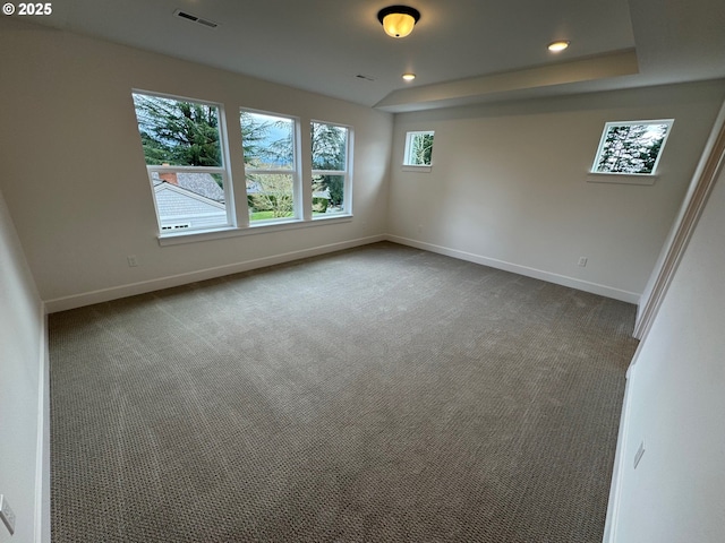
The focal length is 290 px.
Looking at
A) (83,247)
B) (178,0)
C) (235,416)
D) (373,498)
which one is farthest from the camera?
(83,247)

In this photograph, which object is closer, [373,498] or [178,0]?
[373,498]

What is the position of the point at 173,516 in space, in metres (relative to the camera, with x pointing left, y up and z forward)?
(0.79, -1.02, 1.21)

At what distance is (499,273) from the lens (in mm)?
4262

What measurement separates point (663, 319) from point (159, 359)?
3.29m

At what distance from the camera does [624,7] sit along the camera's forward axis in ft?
6.28

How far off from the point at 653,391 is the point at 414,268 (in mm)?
3034

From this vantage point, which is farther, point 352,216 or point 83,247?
point 352,216

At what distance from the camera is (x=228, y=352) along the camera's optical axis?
2254mm

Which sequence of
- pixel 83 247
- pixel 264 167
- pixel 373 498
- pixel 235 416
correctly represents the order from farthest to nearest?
pixel 264 167 > pixel 83 247 > pixel 235 416 > pixel 373 498

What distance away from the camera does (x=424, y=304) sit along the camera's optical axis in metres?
3.19

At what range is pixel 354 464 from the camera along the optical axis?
4.78ft

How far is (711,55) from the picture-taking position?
214 cm

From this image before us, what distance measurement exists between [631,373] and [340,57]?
3728 mm

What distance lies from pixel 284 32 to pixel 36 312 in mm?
3086

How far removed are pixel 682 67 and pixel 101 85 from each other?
492 cm

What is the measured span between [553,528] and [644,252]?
11.0 feet

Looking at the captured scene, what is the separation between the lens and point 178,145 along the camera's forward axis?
122 inches

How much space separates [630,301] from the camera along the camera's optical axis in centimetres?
344

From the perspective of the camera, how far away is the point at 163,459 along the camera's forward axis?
144 cm

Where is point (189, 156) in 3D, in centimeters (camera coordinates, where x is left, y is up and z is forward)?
(189, 126, 319)

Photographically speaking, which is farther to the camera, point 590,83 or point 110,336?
point 590,83

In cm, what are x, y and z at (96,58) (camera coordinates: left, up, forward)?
(225, 181, 246)
